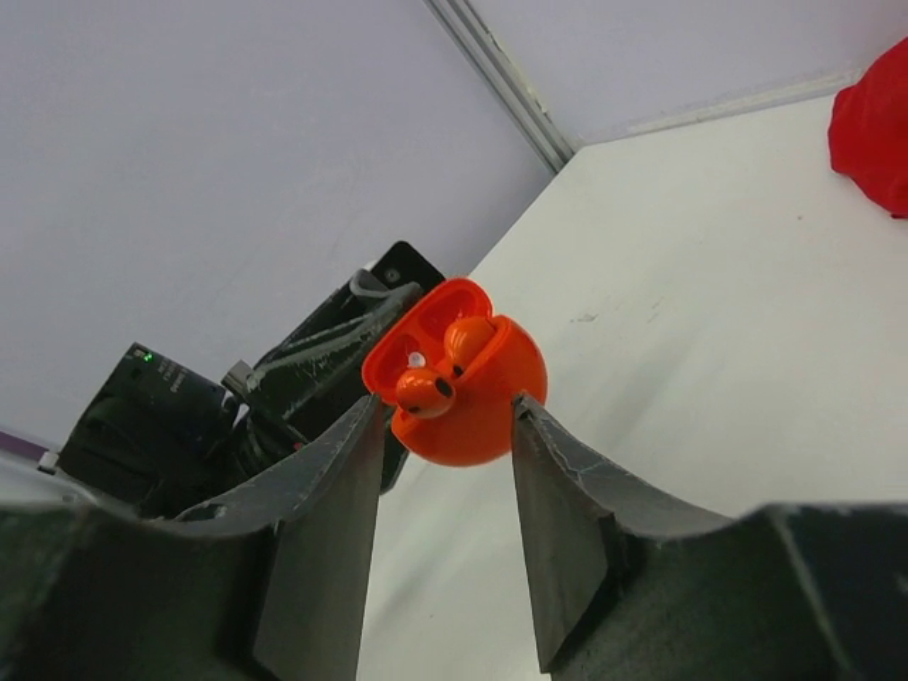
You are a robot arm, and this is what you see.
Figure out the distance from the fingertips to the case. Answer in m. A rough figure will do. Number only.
0.01
